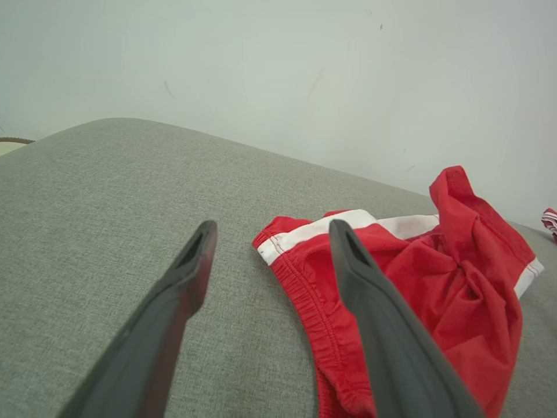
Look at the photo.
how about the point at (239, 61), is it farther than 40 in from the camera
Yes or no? no
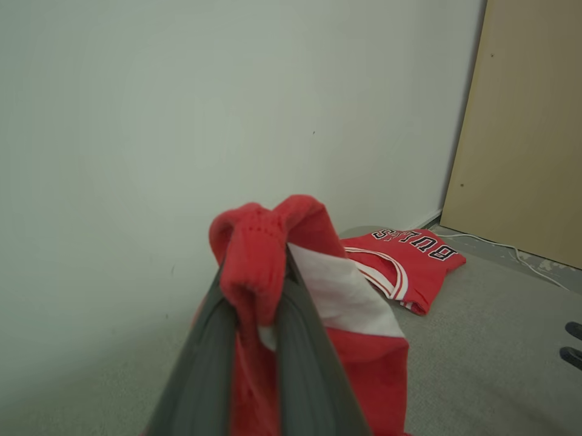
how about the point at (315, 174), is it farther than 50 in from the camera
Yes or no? no
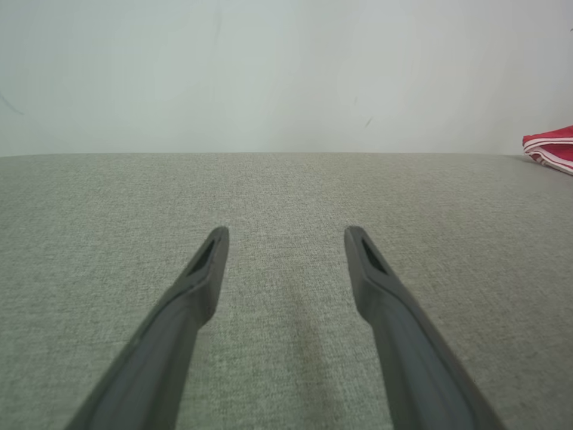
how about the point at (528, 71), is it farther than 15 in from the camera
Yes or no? yes
